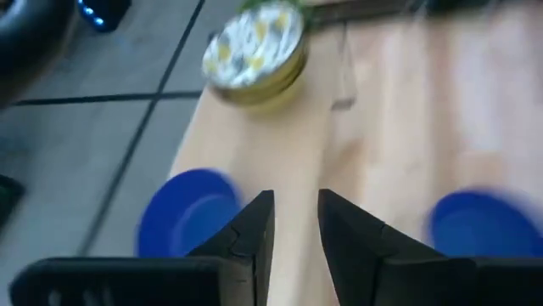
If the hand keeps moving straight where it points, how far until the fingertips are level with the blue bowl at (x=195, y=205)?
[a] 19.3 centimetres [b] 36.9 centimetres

[a] 19.3 centimetres

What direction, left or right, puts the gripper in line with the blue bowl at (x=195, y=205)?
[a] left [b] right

[a] left

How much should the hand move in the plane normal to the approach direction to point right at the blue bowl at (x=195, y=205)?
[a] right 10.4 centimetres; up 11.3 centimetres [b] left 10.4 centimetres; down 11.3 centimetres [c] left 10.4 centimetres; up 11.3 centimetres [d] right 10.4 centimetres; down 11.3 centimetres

[b] left 10.4 centimetres; down 11.3 centimetres

